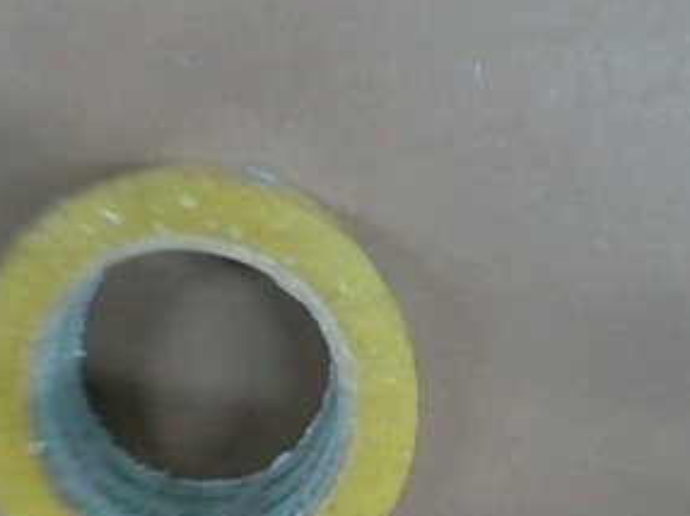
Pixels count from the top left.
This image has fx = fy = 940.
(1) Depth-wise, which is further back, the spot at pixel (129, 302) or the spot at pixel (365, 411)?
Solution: the spot at pixel (129, 302)
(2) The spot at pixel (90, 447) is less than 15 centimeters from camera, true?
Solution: no
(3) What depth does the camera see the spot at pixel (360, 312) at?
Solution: 22 centimeters
